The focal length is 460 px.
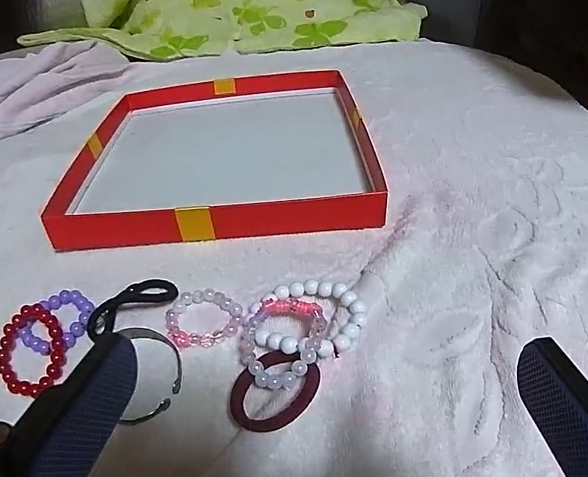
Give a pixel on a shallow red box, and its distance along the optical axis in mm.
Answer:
(137, 226), 320 mm

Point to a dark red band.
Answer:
(276,390)

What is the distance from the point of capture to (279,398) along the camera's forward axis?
0.23 metres

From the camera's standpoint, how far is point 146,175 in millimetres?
407

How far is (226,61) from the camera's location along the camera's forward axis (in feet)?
2.30

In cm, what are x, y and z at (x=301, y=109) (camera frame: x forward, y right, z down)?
(49.2, 0.7, -14.2)

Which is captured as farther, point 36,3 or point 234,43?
point 36,3

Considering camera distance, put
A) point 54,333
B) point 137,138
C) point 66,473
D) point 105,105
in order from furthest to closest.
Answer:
1. point 105,105
2. point 137,138
3. point 54,333
4. point 66,473

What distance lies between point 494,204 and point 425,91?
0.24 metres

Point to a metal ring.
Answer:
[160, 375]

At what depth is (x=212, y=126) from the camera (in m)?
0.47

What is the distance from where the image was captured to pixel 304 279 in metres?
0.30

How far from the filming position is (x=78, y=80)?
644 millimetres

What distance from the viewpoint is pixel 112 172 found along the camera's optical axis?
0.42 metres

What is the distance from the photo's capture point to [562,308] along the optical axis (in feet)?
0.84

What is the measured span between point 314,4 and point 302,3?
23 mm

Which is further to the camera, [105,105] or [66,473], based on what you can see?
[105,105]

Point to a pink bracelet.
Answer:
[206, 317]

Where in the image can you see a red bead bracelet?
(31, 351)

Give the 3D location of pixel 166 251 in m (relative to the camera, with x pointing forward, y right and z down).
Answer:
(0.328, -0.093, 0.010)

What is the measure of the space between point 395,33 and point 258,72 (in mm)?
272

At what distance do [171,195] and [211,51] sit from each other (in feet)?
1.51

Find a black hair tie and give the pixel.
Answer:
(134, 295)
